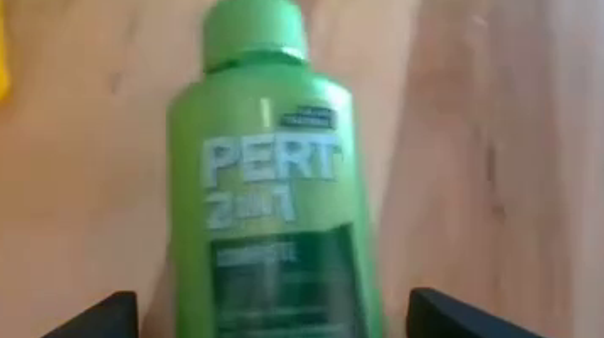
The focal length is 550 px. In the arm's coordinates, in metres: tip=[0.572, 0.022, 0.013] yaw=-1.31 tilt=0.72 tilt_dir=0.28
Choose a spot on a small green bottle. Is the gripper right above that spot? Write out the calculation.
Small green bottle: at (281, 249)
Spot straight below the gripper: (282, 306)
Offset right in the image ≈ -0.001 m
Offset up in the image ≈ 0.004 m
Image right, in the arm's axes = (cos(yaw), sin(yaw)) = (cos(-1.31), sin(-1.31)) = (0.258, -0.966)
Image up, in the arm's axes = (-sin(yaw), cos(yaw)) = (0.966, 0.258)
Move = offset right × image right + offset up × image up = -0.001 × (0.258, -0.966) + 0.004 × (0.966, 0.258) = (0.004, 0.002) m
Target = tip + move = (0.572, 0.022) + (0.004, 0.002) = (0.576, 0.024) m
Distance to move = √(0.004² + 0.002²) = 0.004 m
Lined up (within 0.02 m)? 0.004 < 0.02, so yes
